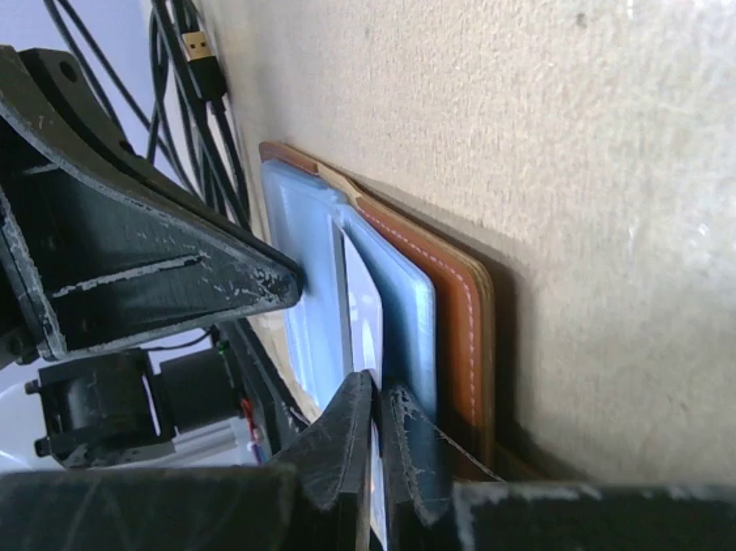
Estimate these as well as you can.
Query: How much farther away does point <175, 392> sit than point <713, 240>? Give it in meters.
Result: The gap is 0.386 m.
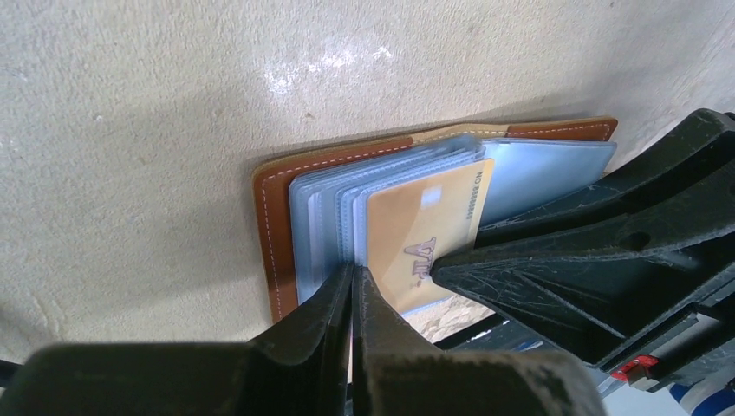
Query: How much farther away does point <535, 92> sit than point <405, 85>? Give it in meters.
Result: The gap is 0.030 m.
